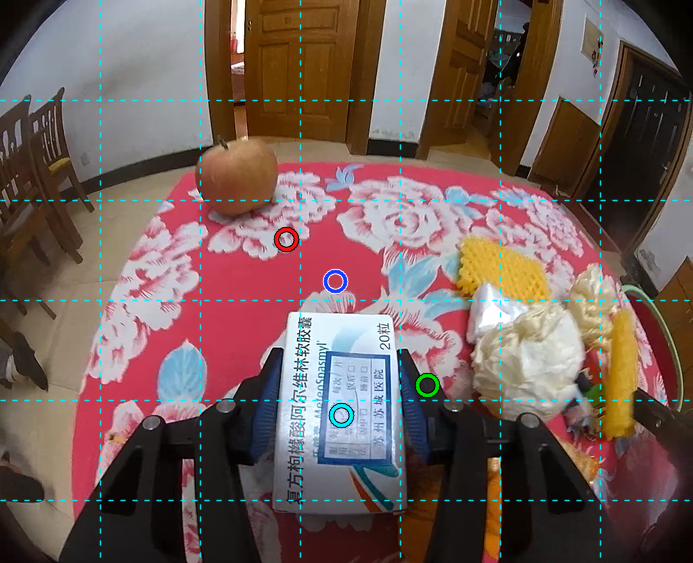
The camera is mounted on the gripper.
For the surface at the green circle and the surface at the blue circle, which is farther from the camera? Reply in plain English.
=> the surface at the blue circle
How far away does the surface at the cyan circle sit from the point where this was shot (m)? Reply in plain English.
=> Roughly 0.093 m from the viewpoint.
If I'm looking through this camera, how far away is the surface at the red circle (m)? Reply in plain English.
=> Its depth is about 0.196 m.
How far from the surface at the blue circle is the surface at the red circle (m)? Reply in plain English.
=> That's roughly 0.054 m.
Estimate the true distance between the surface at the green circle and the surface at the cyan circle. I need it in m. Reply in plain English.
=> ~0.034 m
